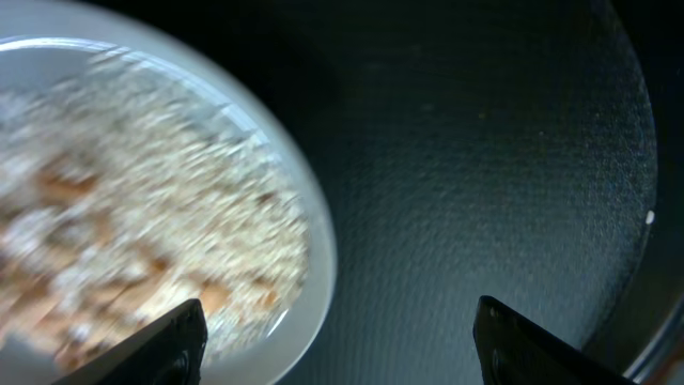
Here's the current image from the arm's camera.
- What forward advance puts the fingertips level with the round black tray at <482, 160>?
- 0.066 meters
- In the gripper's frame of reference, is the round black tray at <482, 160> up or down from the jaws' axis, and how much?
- up: 0.020 meters
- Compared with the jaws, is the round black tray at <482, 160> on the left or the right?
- right
